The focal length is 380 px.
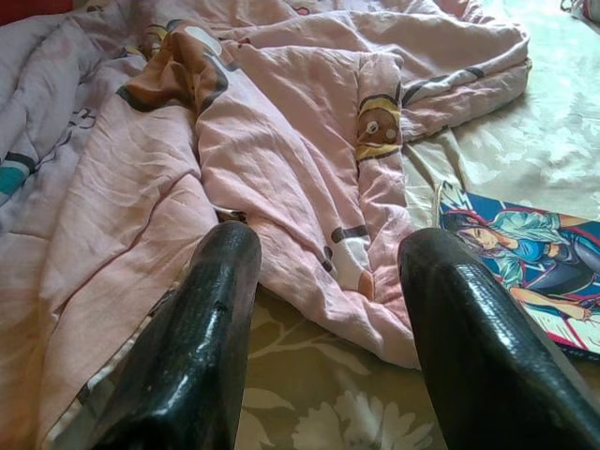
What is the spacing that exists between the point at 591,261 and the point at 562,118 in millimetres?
288

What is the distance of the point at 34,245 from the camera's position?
0.871 feet

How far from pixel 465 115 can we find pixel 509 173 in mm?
103

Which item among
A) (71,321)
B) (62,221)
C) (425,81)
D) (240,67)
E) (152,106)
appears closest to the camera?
(71,321)

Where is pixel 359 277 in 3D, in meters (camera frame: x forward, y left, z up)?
(0.293, -0.045, -0.040)

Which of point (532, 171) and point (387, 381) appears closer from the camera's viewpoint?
point (387, 381)

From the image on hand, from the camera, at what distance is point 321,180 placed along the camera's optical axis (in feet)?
1.073

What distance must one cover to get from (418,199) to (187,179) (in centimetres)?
22.8

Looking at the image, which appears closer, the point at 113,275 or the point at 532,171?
the point at 113,275

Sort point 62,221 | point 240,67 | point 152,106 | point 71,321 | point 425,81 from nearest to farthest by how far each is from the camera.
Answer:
1. point 71,321
2. point 62,221
3. point 152,106
4. point 240,67
5. point 425,81

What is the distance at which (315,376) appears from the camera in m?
0.262

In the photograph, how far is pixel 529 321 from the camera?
0.062 meters

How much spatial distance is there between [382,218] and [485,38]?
363 millimetres

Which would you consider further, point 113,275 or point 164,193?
point 164,193

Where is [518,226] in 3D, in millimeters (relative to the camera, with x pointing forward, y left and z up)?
(356, -207, -1)

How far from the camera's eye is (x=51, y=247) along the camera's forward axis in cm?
23.8

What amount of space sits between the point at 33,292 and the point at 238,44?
0.318m

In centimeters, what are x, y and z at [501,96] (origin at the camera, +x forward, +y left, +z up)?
(51.3, -27.5, 17.7)

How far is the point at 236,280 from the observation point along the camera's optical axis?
72 millimetres

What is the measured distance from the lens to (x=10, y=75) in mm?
375

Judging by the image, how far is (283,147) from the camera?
12.67 inches

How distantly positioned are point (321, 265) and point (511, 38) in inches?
19.16

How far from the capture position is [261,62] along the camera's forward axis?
40.5 centimetres
